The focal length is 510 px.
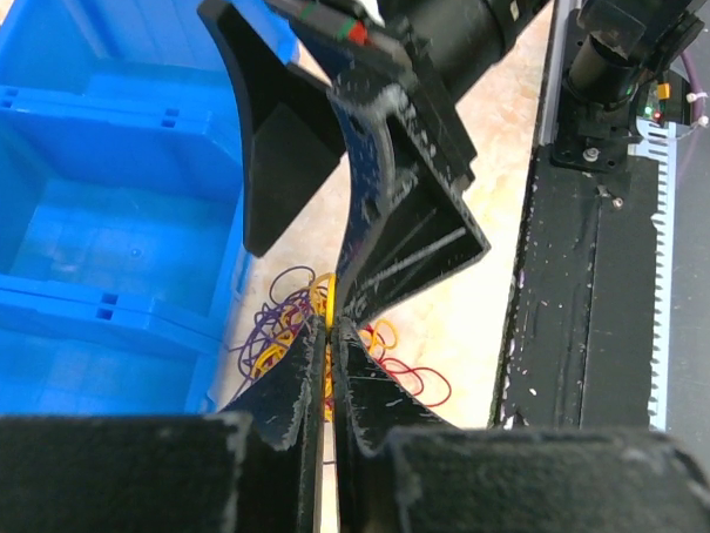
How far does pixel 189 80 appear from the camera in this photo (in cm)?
52.5

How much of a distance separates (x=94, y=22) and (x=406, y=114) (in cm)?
48.6

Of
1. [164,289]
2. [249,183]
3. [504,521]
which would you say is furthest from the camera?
[164,289]

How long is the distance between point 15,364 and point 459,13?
44.3 centimetres

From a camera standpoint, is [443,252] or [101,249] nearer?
[443,252]

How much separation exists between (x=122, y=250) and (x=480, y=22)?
0.389m

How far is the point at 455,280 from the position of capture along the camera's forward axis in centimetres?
45.9

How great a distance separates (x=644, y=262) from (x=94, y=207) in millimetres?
512

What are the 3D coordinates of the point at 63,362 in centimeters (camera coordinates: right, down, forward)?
(-25.1, 8.2, 42.1)

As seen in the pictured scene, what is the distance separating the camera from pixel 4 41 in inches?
15.86

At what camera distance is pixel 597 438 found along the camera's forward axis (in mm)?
33

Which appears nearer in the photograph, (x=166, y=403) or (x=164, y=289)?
(x=166, y=403)

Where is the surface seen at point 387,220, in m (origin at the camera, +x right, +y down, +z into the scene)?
(0.011, -0.016, 0.180)

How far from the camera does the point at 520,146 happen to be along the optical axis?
507 millimetres

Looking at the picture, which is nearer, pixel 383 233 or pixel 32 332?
pixel 383 233

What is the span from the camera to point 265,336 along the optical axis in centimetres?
43.7

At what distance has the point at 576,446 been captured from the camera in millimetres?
33

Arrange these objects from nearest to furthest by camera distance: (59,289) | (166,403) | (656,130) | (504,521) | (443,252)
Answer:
(504,521)
(443,252)
(59,289)
(166,403)
(656,130)

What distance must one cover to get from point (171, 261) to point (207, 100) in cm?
18.0

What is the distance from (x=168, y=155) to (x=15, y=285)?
153 millimetres

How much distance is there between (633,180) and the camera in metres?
0.491

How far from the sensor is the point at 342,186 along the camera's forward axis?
490 millimetres

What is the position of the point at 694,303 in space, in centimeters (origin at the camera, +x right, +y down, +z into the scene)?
(29.3, 3.2, 45.2)
